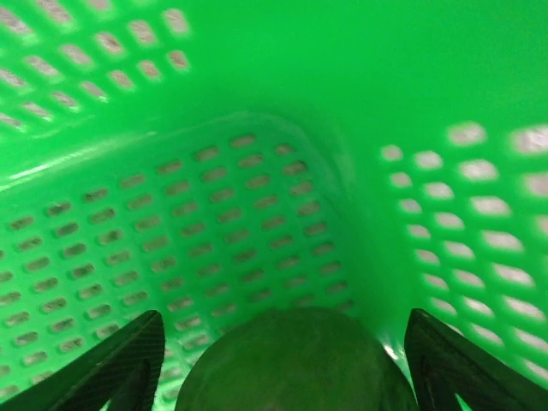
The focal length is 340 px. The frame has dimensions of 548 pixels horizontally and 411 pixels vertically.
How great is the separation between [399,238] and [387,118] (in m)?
0.037

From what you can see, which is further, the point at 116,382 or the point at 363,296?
the point at 363,296

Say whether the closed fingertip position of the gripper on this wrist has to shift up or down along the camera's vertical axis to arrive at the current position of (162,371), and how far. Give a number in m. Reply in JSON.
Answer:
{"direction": "down", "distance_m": 0.018}

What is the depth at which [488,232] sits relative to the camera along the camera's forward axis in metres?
0.067

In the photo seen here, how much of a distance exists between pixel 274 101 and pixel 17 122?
6.4cm

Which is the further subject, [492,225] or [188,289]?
[188,289]

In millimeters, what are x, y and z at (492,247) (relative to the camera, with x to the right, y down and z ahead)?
(44, 8, 68)

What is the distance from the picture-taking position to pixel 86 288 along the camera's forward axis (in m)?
0.100

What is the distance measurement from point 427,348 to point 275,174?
0.200 feet

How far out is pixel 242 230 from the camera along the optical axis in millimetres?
102

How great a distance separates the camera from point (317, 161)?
102 mm

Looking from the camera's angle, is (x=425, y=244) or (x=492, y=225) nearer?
(x=492, y=225)

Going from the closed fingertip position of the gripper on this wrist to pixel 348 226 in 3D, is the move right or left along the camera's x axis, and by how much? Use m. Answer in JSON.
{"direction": "right", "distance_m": 0.020}

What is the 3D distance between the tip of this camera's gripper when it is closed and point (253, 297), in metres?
0.015

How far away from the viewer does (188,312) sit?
0.339ft

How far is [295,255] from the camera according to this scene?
104 millimetres

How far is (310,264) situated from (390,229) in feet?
0.087

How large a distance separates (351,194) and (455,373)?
5.3 cm

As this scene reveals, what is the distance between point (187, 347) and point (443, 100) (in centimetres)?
9.7

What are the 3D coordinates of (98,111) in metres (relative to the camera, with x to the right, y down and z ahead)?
(-0.045, -0.024, 0.085)

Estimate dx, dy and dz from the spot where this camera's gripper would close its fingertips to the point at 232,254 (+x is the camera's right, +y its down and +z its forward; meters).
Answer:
(-0.016, -0.020, 0.008)

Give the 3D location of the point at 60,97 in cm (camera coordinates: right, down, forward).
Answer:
(-5.0, -2.5, 7.6)

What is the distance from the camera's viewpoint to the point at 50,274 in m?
0.100

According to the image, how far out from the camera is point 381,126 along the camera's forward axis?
79 mm

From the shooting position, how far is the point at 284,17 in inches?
2.70
